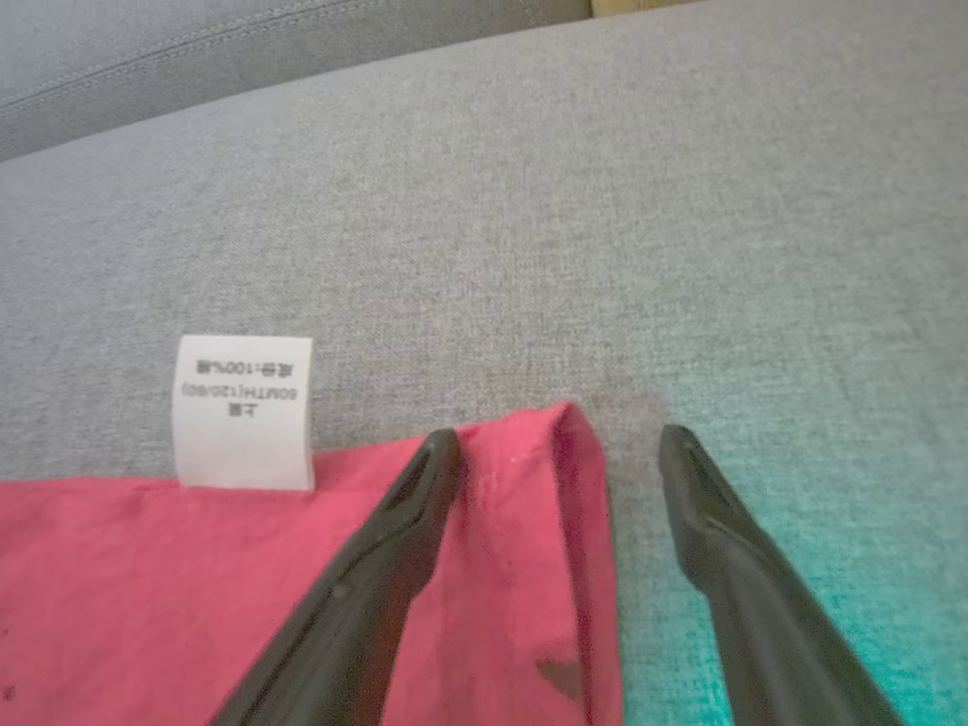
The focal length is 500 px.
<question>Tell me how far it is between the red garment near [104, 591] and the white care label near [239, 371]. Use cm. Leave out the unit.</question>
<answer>5</answer>
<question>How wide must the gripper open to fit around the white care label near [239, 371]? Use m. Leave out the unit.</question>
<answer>0.03</answer>
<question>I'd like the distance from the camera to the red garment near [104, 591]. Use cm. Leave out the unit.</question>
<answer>9</answer>
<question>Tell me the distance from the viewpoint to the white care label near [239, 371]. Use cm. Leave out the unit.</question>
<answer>10</answer>
